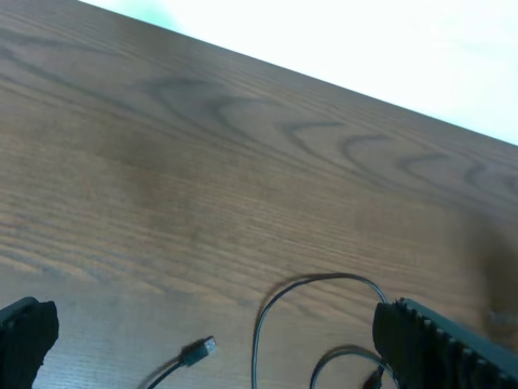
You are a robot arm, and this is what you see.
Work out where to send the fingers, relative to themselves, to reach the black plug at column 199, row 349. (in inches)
0.8 inches to the left, then 10.0 inches down, then 8.0 inches forward.
